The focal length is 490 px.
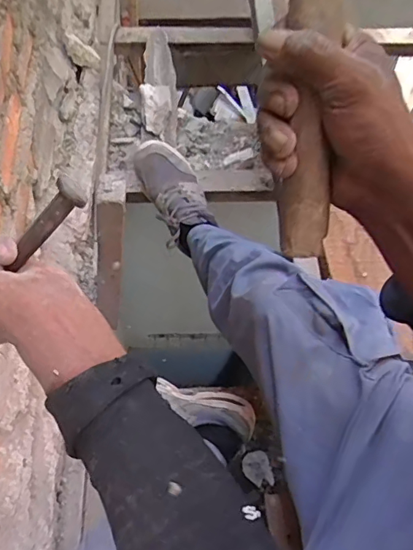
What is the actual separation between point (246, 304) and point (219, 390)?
8.94 inches

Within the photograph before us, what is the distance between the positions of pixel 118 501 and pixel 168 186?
0.806m

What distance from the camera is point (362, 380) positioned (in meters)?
0.554

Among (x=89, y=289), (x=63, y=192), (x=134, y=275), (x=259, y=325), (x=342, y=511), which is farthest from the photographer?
(x=134, y=275)

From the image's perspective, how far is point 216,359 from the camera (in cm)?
218.5

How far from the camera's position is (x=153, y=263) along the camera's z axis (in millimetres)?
1770

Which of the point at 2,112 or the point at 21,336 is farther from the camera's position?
the point at 2,112

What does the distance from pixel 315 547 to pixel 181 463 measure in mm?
253

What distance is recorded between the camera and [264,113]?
1.093 ft

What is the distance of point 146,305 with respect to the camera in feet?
6.399

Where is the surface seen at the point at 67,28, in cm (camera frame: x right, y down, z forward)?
(-29.1, -50.9, 103.9)

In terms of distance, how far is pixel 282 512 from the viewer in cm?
62.0

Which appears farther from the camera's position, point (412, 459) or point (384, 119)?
point (412, 459)

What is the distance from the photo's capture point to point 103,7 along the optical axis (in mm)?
1277

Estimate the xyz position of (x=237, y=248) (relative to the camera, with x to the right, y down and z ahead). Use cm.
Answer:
(4.9, -4.2, 81.7)

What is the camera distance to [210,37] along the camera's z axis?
1.342 meters

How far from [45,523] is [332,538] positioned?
1.237 feet

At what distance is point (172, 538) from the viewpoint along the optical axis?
269 mm

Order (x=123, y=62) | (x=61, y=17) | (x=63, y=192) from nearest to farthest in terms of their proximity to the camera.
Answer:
(x=63, y=192) < (x=61, y=17) < (x=123, y=62)

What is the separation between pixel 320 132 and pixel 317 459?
385 mm

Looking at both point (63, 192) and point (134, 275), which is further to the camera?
point (134, 275)

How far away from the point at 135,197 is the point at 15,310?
0.797m

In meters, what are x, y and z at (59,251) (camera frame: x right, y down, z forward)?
(-0.251, -0.039, 0.819)
